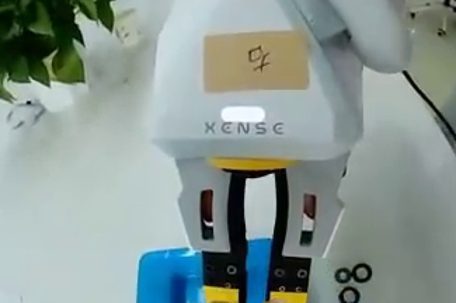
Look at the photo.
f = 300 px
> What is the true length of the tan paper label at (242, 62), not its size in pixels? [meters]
approximately 0.025 m
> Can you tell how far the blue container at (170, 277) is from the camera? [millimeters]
approximately 263 mm
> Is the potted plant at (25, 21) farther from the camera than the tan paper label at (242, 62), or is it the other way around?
the potted plant
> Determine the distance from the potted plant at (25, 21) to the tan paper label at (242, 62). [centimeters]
approximately 45.1 cm
